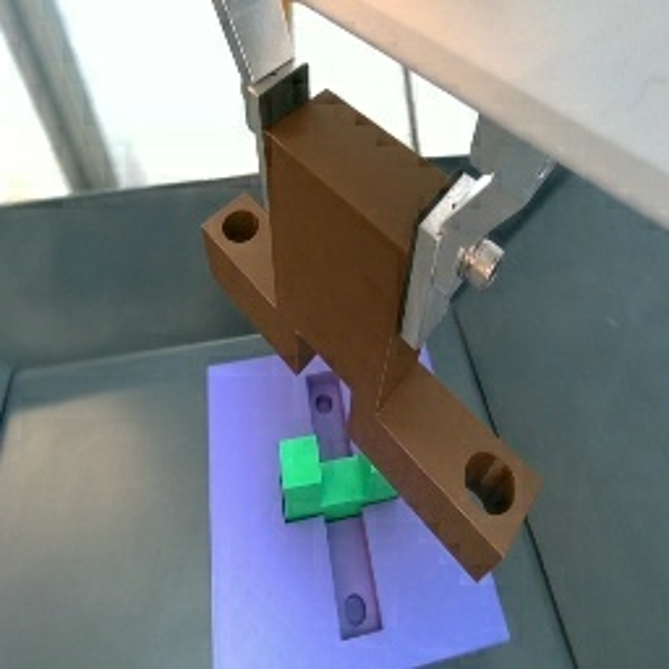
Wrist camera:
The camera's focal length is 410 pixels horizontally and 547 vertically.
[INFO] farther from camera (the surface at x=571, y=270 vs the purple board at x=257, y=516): the surface at x=571, y=270
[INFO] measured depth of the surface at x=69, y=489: 40.8 centimeters
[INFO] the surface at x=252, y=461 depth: 37.5 centimeters
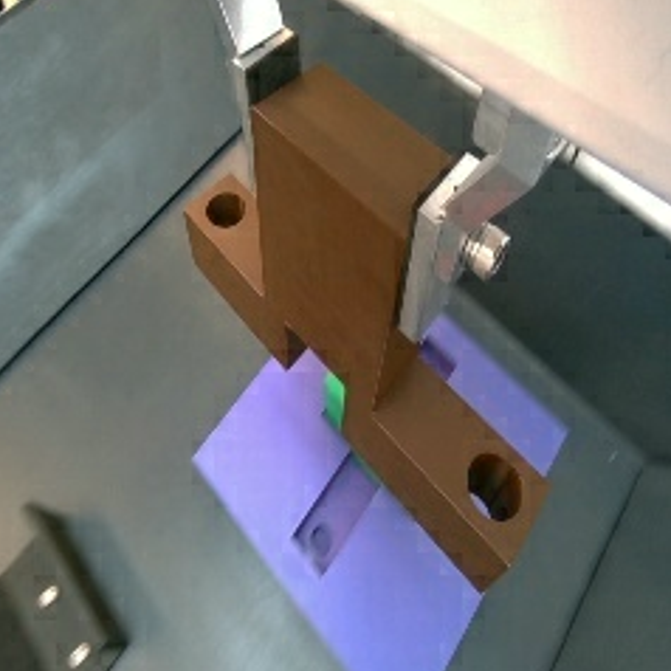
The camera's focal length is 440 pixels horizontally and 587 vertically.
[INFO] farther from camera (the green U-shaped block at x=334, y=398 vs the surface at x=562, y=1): the green U-shaped block at x=334, y=398
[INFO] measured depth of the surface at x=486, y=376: 40.3 centimeters
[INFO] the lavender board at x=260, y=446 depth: 38.1 centimeters
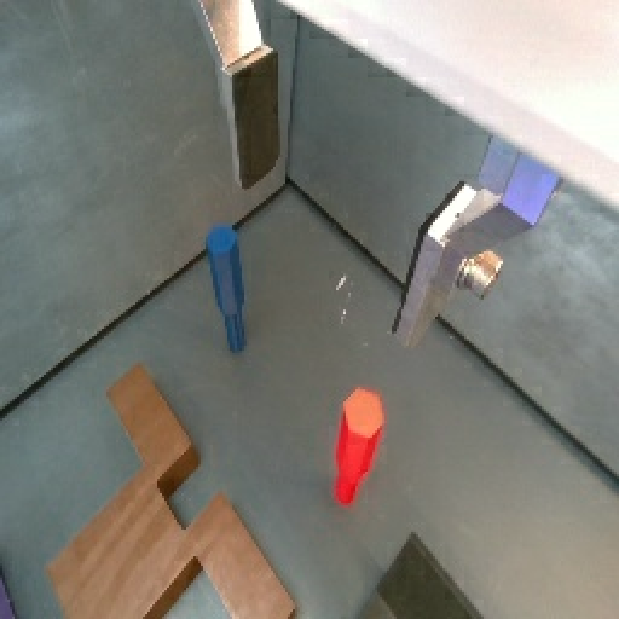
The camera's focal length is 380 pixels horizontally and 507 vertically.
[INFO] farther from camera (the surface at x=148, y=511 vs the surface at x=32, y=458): the surface at x=32, y=458
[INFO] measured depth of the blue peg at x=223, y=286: 28.1 centimeters
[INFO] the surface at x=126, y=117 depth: 34.1 centimeters
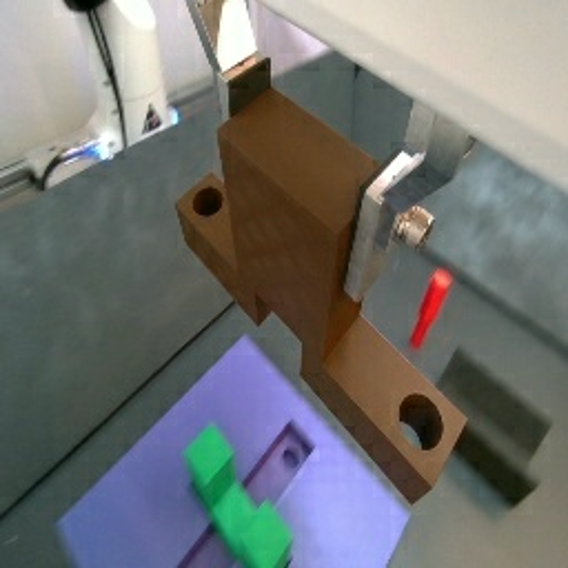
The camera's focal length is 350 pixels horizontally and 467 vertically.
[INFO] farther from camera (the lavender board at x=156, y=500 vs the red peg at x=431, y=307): the red peg
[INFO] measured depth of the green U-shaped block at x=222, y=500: 31.8 centimeters
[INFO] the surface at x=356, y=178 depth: 12.7 centimeters
